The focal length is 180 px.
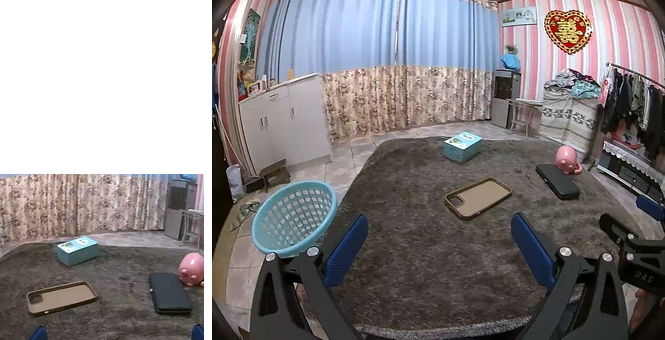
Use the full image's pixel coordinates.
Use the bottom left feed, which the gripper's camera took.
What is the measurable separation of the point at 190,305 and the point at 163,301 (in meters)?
0.059

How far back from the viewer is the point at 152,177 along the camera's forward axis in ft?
8.778

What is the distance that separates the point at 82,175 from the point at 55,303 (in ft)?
7.704

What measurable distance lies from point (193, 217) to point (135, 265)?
2.443 meters

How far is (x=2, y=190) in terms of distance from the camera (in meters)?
1.964

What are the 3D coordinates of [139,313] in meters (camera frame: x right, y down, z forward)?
(0.071, 0.107, 0.322)

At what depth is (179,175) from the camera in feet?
8.660

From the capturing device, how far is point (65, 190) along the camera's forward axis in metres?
2.320

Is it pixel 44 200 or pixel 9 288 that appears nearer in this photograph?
pixel 9 288

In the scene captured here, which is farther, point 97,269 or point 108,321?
point 97,269

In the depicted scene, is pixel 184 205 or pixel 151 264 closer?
pixel 151 264

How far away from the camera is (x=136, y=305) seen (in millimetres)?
345

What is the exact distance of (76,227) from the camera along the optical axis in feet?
8.496

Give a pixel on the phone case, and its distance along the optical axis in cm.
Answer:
(62, 298), 36.7 cm

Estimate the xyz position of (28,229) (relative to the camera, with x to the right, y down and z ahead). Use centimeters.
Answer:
(-103.8, -40.3, 231.3)

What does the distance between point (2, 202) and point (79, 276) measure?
2.171m

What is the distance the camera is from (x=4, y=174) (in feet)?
6.179

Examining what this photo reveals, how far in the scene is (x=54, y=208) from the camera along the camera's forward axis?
2352 mm
